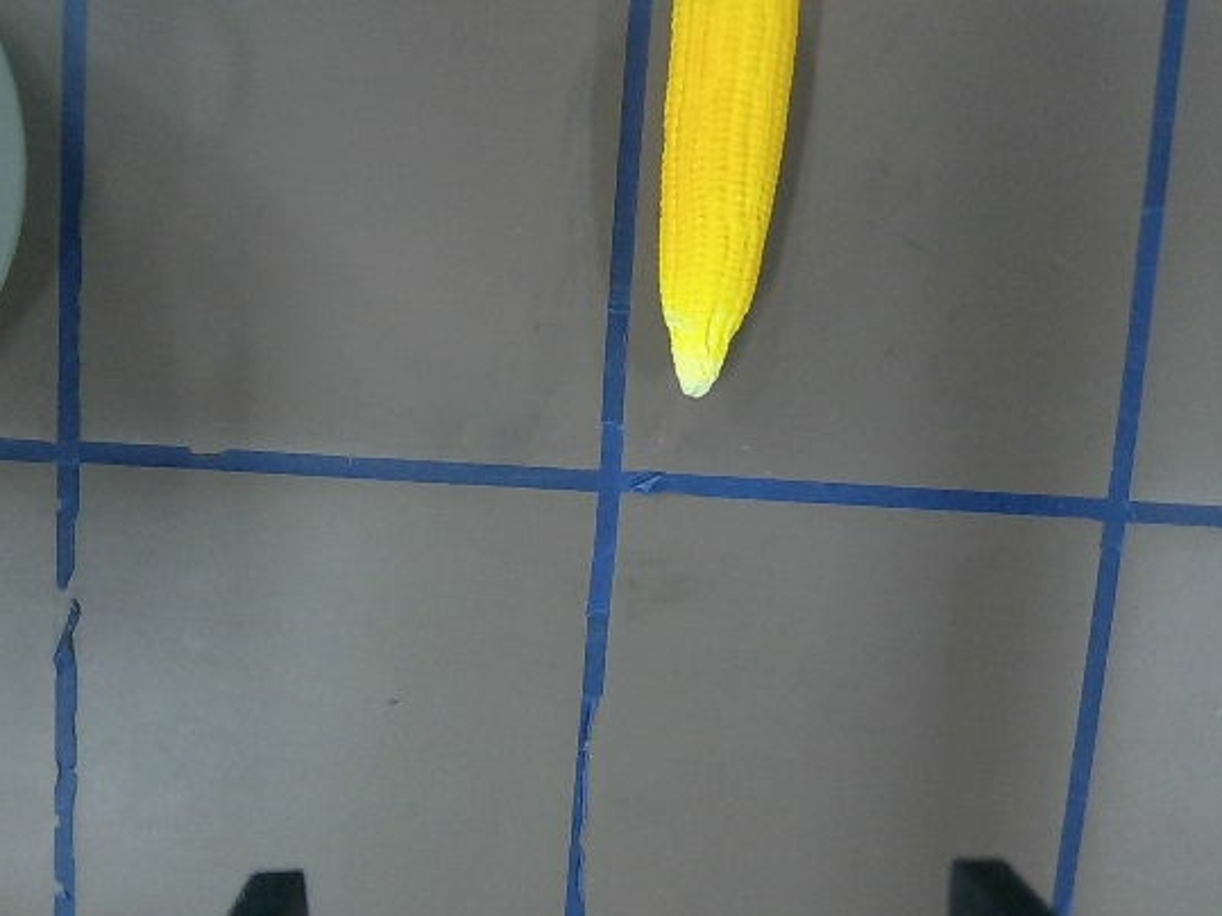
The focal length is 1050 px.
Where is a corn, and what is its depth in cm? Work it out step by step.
Pixel: (737, 10)
Endpoints: (664, 173), (777, 183)
Apparent span = √((777 − 664)² + (183 − 173)²) = 113 px
True span ≈ 4.6 cm
Depth = focal length × true span ÷ apparent span = 1050 × 4.6 ÷ 113 = 42.7 cm
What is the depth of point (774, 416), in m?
0.478
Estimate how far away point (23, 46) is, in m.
0.448
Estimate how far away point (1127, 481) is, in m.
0.485
